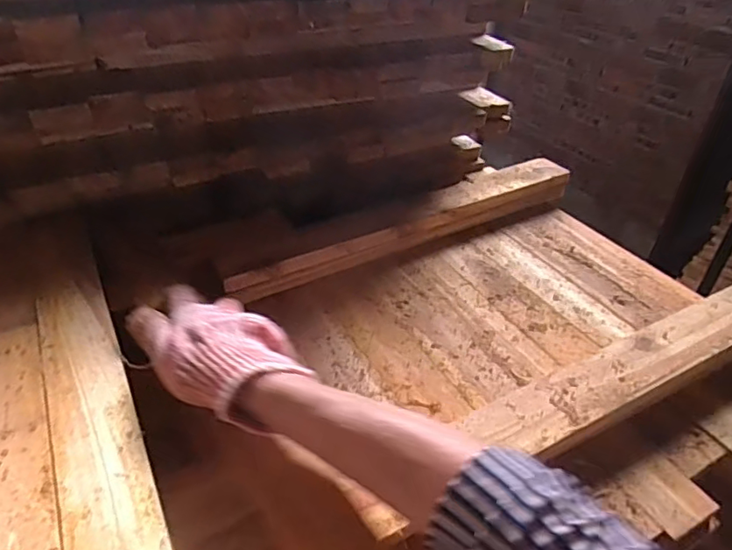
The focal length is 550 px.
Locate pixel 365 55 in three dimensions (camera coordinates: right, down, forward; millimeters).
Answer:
(-1, -273, 680)

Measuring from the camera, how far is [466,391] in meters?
0.49

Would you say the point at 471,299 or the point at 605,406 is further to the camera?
the point at 471,299

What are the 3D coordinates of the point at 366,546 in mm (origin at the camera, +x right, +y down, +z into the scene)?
(0, 164, 330)

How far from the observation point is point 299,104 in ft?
2.06

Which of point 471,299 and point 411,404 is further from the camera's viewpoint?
point 471,299

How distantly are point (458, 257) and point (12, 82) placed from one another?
0.50 metres

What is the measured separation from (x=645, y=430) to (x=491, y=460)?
9.75 inches

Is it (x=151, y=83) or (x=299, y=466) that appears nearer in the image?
(x=299, y=466)

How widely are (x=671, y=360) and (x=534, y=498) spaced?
0.932ft

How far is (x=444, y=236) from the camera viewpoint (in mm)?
683

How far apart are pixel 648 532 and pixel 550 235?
380 mm

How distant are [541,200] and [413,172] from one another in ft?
0.59

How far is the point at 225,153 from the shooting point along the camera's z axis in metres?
0.62

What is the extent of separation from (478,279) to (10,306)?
1.483 ft

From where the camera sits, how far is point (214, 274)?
0.55 metres

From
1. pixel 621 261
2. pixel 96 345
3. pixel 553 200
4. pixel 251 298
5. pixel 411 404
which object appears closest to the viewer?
pixel 96 345

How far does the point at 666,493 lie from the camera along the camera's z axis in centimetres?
41.2

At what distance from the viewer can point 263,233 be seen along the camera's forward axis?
0.62m

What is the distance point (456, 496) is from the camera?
264 millimetres

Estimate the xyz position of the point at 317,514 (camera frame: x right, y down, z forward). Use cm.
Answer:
(-3.1, 15.2, 34.6)

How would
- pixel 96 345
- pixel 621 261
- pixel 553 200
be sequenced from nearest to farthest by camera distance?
pixel 96 345 < pixel 621 261 < pixel 553 200

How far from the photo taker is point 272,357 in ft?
1.18
